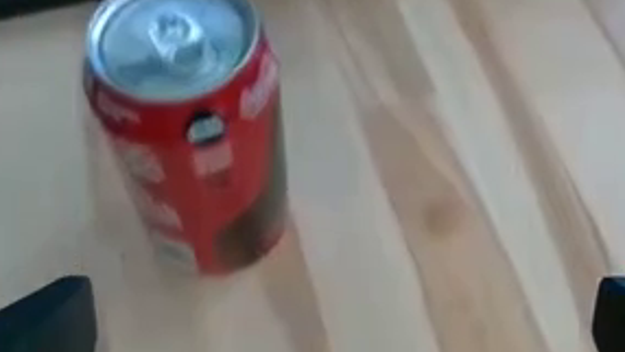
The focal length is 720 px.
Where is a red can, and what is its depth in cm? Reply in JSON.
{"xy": [180, 57], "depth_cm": 22.0}
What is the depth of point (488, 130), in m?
0.35
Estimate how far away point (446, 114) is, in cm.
35.3
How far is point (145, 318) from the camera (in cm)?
30.6
